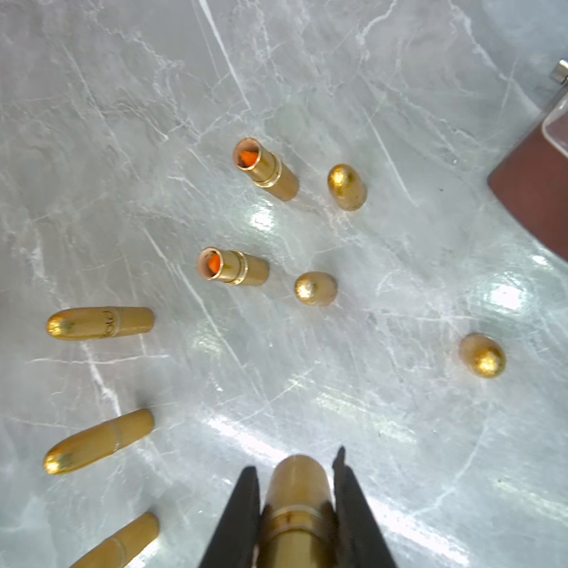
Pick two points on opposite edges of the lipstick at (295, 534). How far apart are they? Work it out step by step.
Real span: about 1.5 cm
Edges: (260, 534), (336, 534)
Span in pixels = 336 - 260 = 76 px
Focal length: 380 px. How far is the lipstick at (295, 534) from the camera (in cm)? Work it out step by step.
Distance from the camera = focal length * real span / span in pixels = 380 * 1.5 / 76 = 7.5 cm
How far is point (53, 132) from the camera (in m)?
0.320
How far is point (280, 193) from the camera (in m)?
0.230
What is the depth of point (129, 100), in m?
0.295
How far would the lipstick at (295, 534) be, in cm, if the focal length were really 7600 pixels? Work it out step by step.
Distance from the camera = focal length * real span / span in pixels = 7600 * 1.5 / 76 = 150.0 cm
